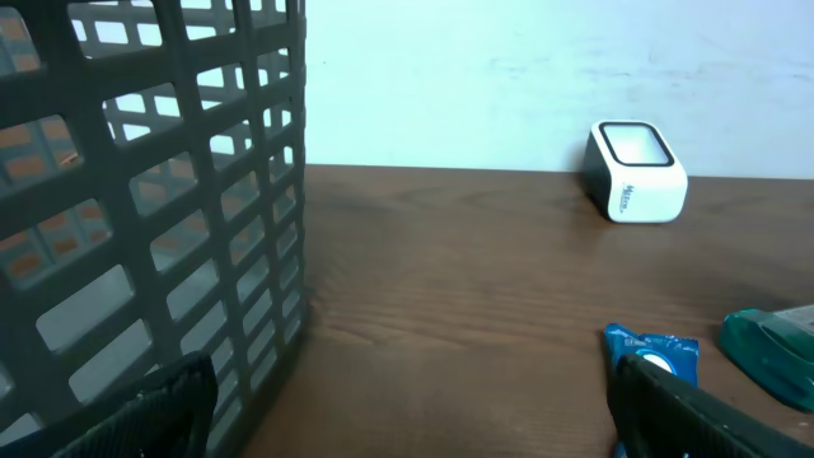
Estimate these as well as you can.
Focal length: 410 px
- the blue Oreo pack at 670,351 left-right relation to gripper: Right
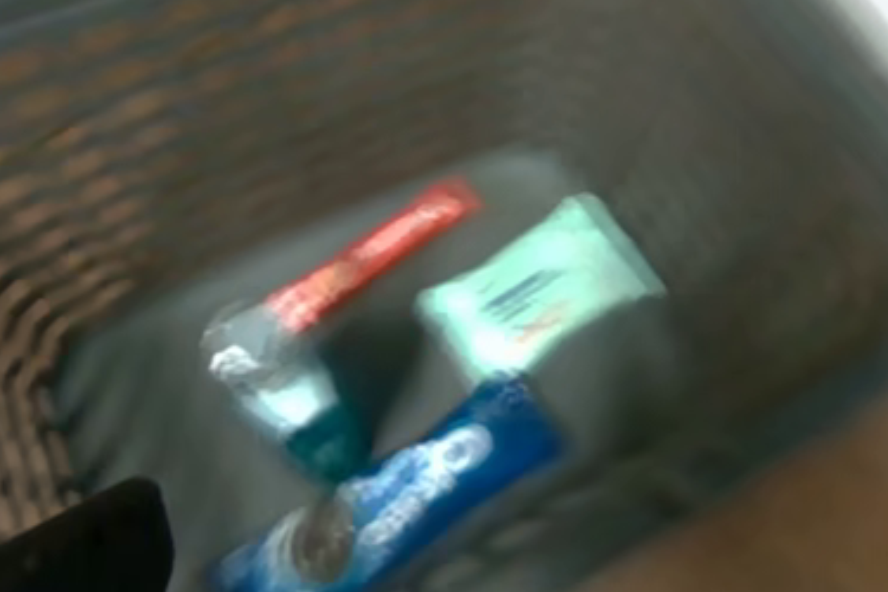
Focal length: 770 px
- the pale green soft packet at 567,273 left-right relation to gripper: Right
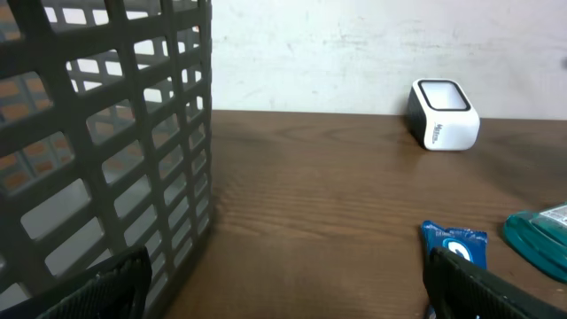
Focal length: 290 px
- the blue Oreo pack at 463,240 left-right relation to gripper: Right
